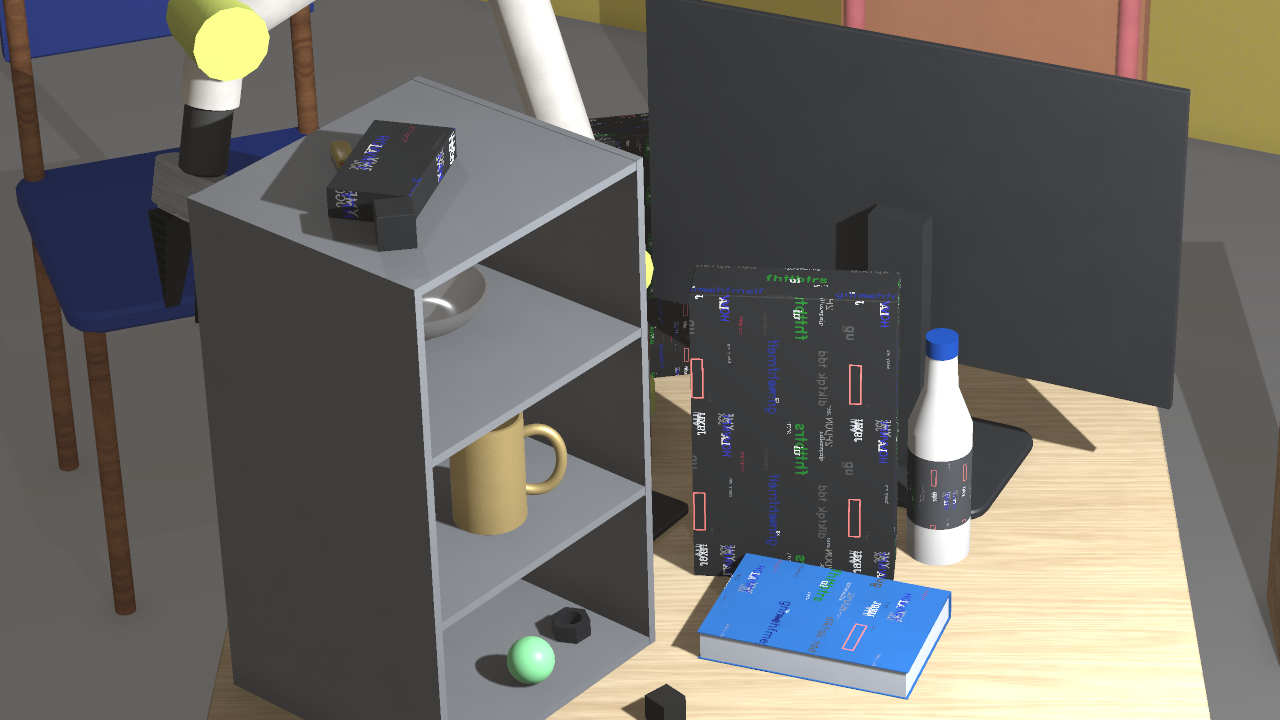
### Do you know how wide the box near (x=794, y=417) is?
0.19m.

### what depth is the box near (x=794, y=417) at
3.40m.

### How long is the book near (x=825, y=625) please?
0.20m.

### Give me the depth of the ball near (x=530, y=660).
3.32m.

